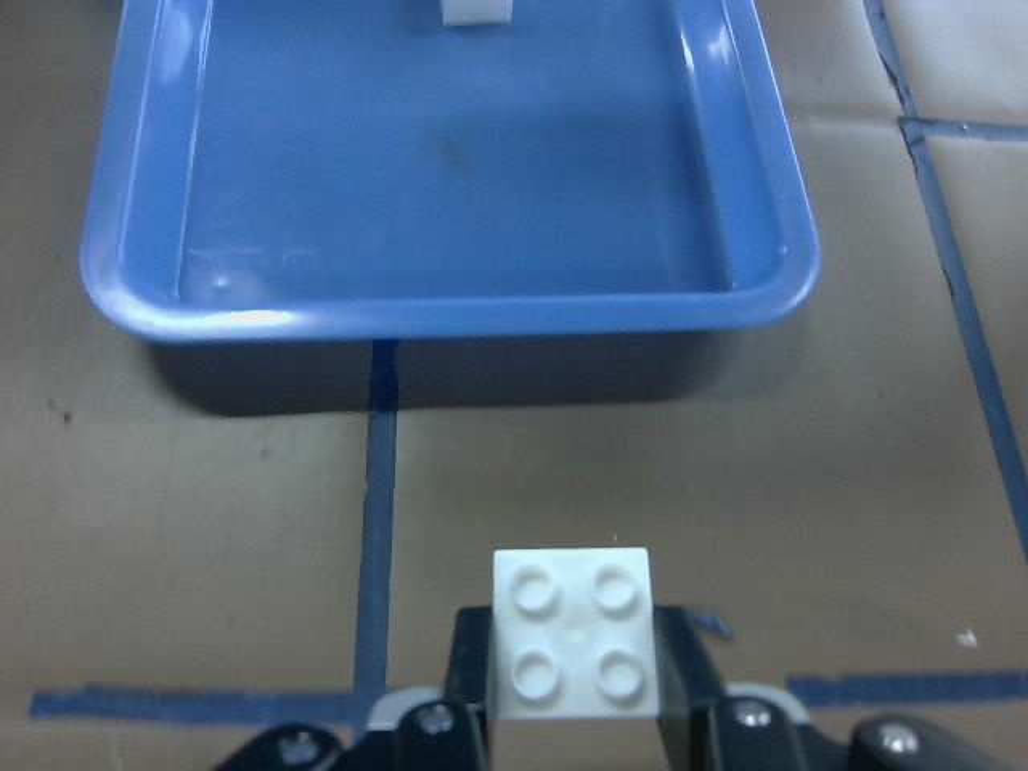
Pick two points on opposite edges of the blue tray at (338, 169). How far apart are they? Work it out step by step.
Actual span ≈ 26.1 cm
Edges: (97, 171), (797, 171)
Span in pixels = 797 − 97 = 700 px
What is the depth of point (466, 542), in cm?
25.5
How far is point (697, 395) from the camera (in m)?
0.284
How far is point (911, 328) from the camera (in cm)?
30.4
